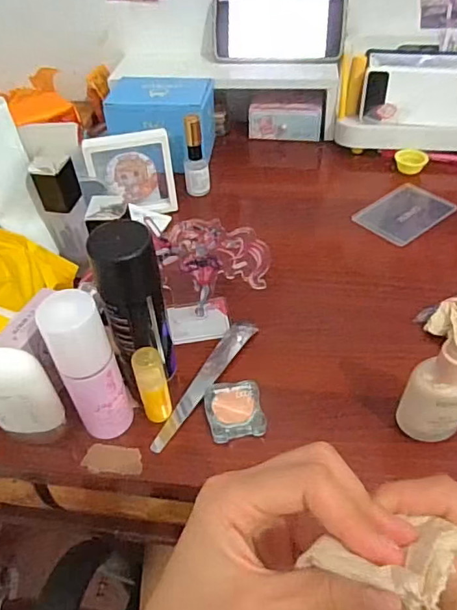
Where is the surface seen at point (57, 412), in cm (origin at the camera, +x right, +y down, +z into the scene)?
(-12.2, 7.7, 36.4)

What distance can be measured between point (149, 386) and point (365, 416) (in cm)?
16.9

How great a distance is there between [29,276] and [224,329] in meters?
0.18

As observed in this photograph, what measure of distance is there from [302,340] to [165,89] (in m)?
0.36

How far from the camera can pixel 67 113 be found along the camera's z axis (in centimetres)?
67.4

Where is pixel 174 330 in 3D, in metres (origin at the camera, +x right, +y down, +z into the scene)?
(-0.048, 0.023, 0.459)

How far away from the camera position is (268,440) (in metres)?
0.39

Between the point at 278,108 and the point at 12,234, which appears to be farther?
the point at 278,108

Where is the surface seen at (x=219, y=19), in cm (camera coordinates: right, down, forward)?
(-1.2, -36.7, 66.1)

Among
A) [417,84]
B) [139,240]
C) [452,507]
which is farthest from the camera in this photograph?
[417,84]

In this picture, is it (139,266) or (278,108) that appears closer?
(139,266)

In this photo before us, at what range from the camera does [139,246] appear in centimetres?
33.6

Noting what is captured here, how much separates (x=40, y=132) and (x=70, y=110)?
0.10m

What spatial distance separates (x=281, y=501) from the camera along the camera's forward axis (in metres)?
0.20

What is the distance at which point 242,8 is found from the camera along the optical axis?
25.84 inches

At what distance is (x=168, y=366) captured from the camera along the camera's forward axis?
41.1 cm

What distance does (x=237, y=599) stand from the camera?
19.8 centimetres

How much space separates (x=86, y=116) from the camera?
2.426 feet

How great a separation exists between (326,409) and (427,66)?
0.51m

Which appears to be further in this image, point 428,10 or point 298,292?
point 428,10

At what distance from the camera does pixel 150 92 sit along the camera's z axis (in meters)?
0.60

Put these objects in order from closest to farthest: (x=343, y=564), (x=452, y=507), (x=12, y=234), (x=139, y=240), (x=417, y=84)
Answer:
(x=343, y=564), (x=452, y=507), (x=139, y=240), (x=12, y=234), (x=417, y=84)
